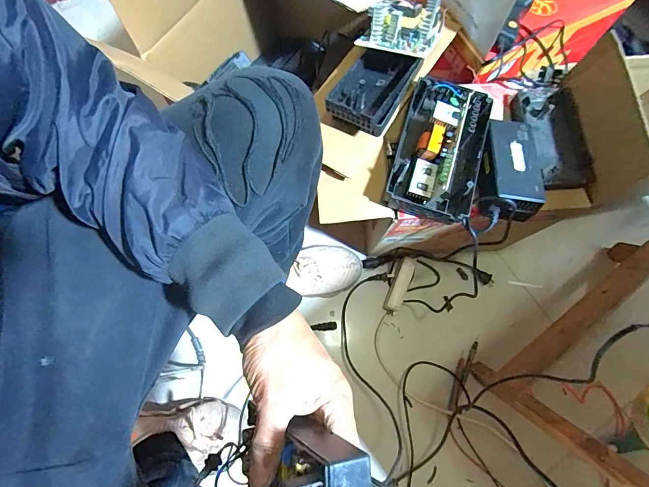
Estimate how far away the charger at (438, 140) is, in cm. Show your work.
Edges: (455, 83), (422, 217)
True size ≈ 21.1 cm
Apparent size = √((455 − 422)² + (217 − 83)²) = 138 px
Focal length ≈ 370 px
Distance = focal length × true size ÷ apparent size = 370 × 21.1 ÷ 138 = 56.6 cm
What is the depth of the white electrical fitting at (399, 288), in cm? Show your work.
Edges: (408, 257), (391, 313)
True size ≈ 12.7 cm
Apparent size = √((408 − 391)² + (313 − 257)²) = 59 px
Distance = focal length × true size ÷ apparent size = 370 × 12.7 ÷ 59 = 79.6 cm
